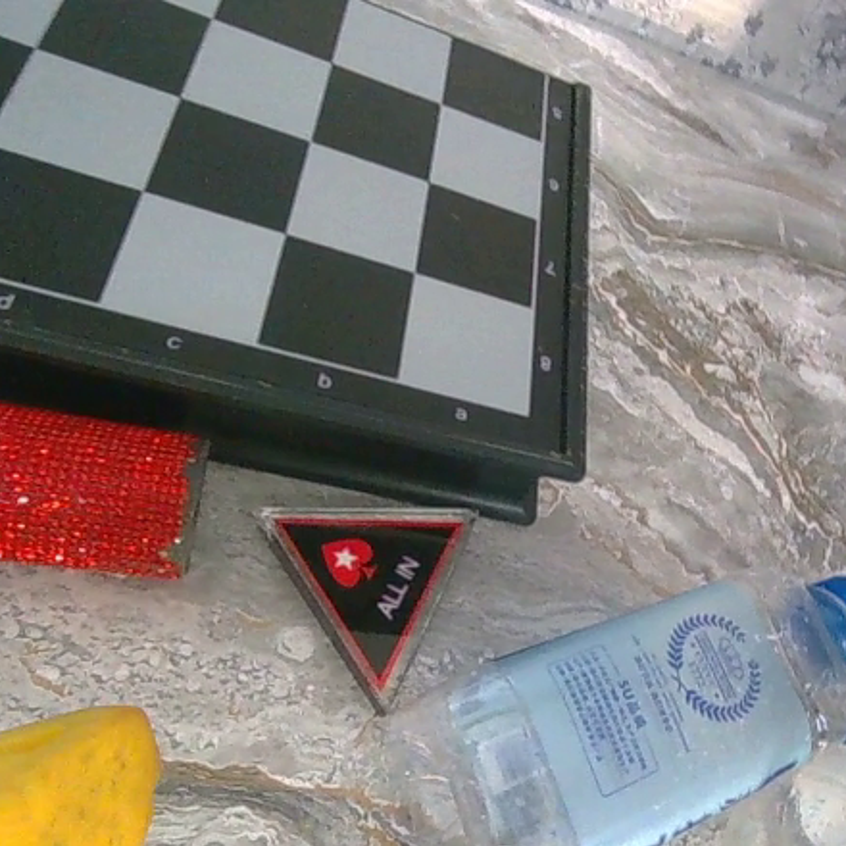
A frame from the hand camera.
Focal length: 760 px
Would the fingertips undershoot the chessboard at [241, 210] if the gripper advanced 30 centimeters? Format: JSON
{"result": false}
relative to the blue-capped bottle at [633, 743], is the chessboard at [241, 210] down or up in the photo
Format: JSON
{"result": "up"}
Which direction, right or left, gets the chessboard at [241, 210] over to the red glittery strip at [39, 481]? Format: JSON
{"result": "left"}
